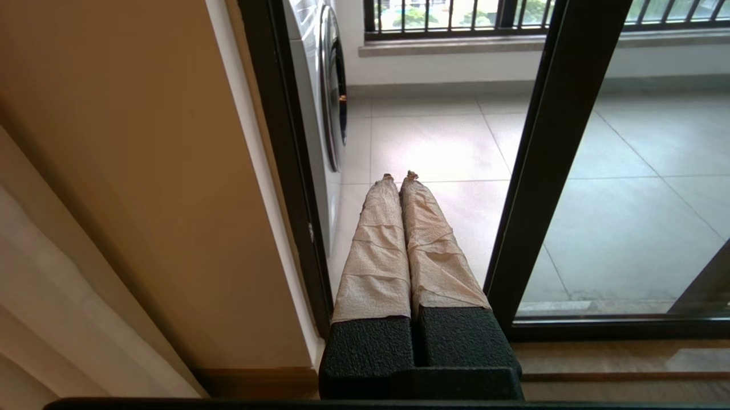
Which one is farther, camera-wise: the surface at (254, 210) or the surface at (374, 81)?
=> surface at (374, 81)
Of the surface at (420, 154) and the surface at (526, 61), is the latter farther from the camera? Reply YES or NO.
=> YES
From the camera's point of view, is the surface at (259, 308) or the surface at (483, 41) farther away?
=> surface at (483, 41)
